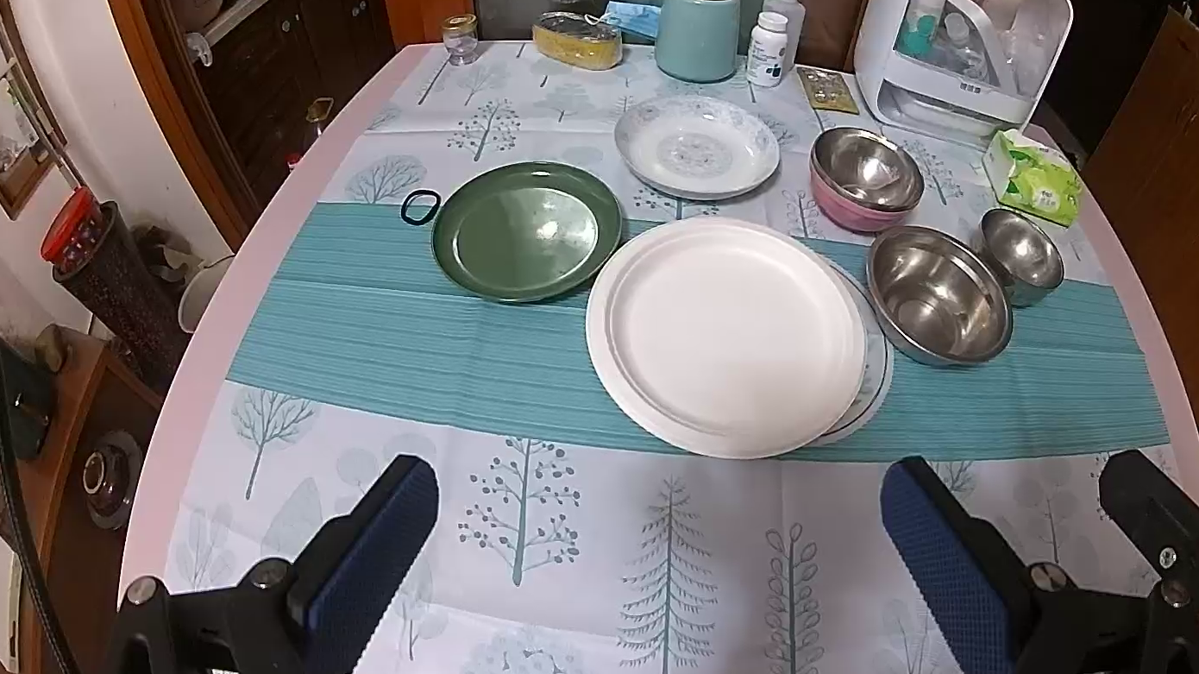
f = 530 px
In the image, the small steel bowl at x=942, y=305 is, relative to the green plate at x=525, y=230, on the right.
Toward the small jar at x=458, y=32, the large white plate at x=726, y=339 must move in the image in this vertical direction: up.
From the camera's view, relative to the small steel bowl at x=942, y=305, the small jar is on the left.
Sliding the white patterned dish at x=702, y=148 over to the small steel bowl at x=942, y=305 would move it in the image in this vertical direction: down.
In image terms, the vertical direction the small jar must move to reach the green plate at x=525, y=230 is down.
